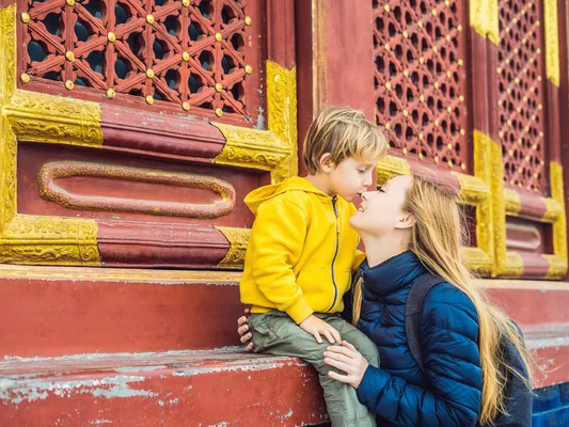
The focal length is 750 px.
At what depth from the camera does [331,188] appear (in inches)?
103

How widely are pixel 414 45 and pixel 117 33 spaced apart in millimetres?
1863

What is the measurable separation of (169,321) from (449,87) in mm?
2318

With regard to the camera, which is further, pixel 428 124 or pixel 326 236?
pixel 428 124

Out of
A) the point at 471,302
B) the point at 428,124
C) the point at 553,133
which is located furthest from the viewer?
the point at 553,133

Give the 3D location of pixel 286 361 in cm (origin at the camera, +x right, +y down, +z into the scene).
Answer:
(1, 46, 234)

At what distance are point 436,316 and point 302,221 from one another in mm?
520

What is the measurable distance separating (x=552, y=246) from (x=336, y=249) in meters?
2.76

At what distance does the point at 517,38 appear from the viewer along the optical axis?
487cm

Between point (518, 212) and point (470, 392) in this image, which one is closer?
point (470, 392)

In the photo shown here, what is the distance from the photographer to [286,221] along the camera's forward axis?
2422 millimetres

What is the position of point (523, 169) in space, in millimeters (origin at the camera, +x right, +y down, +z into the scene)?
(1513, -280, 4777)

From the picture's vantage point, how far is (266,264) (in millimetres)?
2357

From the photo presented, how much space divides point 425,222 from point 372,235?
181 millimetres

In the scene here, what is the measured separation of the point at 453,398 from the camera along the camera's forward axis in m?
2.25

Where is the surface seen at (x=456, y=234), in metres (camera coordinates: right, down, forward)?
(0.58, 0.07, 2.55)

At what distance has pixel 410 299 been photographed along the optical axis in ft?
7.83

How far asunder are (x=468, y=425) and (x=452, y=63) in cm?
246

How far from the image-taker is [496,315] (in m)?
2.53

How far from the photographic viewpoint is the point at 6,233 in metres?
2.22

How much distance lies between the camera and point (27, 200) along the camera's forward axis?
2369 mm

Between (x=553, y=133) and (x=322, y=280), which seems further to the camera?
(x=553, y=133)

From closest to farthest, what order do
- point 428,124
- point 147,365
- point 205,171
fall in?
point 147,365
point 205,171
point 428,124
